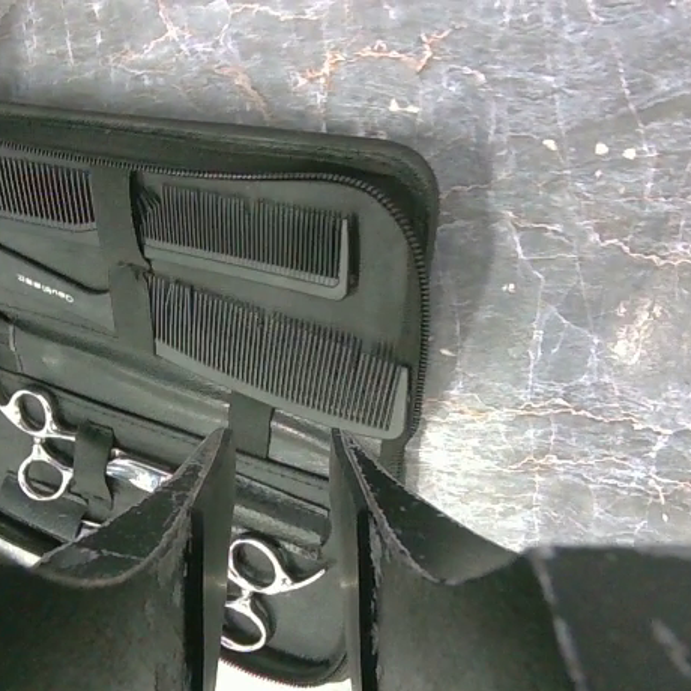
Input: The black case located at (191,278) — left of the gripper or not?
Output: Yes
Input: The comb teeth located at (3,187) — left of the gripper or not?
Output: Yes
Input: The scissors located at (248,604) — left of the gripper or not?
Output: Yes
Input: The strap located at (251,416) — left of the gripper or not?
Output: Yes
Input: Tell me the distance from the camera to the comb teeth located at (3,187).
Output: Somewhere near 23.2 cm.
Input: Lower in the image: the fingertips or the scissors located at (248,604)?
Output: The scissors located at (248,604) is lower in the image.
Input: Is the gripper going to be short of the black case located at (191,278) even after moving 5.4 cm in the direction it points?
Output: Yes
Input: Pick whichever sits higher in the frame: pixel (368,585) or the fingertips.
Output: The fingertips are higher in the frame.
